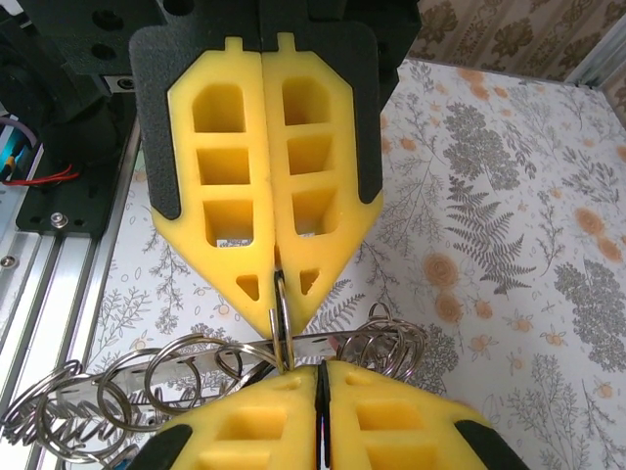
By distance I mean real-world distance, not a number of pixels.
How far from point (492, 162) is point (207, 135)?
502 millimetres

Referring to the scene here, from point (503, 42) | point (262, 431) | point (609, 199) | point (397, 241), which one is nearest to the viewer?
point (262, 431)

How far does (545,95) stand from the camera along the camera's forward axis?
609 millimetres

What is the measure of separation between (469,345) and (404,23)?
12.92 inches

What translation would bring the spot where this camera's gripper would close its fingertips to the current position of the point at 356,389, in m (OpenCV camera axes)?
(0.007, -0.006, -0.019)

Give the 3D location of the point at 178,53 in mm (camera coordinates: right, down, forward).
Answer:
(-28, -37, 77)

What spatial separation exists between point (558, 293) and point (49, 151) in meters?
0.534

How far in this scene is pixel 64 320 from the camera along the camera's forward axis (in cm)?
30.7

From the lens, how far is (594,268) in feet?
1.460

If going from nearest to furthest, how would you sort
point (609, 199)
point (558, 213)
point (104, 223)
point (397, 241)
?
point (104, 223) → point (397, 241) → point (558, 213) → point (609, 199)

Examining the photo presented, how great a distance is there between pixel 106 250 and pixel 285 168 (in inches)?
12.61

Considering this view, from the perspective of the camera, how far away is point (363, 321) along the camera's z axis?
357 millimetres

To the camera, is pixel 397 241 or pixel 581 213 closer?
pixel 397 241

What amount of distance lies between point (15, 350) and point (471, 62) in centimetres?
76.2

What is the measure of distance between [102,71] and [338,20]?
0.237 feet

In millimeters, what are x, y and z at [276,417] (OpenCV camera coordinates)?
(-7, 34, 70)

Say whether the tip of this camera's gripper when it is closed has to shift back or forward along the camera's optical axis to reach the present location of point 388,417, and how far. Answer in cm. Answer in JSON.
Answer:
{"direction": "back", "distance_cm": 2.2}

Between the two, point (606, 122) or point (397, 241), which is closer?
point (397, 241)

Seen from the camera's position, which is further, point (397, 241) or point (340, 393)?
point (397, 241)

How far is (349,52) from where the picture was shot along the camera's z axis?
0.272 ft

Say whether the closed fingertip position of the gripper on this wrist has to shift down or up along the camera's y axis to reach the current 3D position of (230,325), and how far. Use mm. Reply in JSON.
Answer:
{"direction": "down", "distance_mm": 43}

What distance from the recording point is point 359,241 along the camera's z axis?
0.289 ft

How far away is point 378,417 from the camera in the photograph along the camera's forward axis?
0.071 m

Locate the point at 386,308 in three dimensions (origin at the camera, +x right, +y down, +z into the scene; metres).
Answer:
(0.068, 0.071, 0.367)

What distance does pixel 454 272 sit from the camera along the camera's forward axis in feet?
1.325

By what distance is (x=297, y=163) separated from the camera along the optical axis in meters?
0.089

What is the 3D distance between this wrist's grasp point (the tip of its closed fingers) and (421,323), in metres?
0.296
